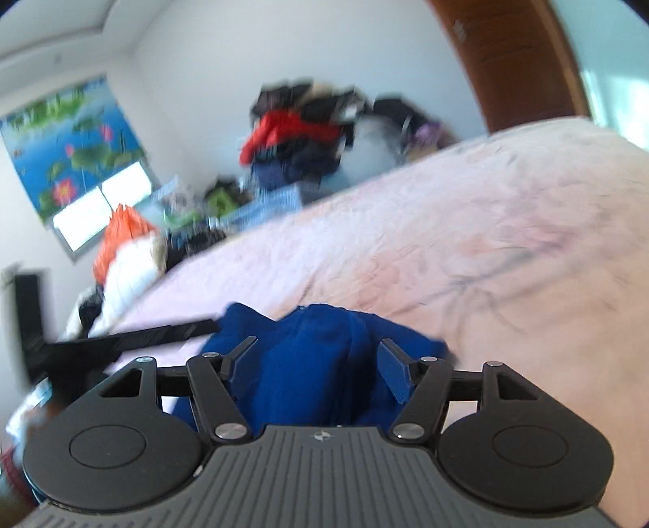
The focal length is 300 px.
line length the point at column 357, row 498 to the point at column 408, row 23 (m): 2.40
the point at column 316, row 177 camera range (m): 1.76
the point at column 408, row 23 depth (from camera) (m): 1.52
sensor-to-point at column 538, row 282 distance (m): 0.19
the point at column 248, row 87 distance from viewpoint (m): 2.18
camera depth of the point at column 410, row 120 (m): 1.74
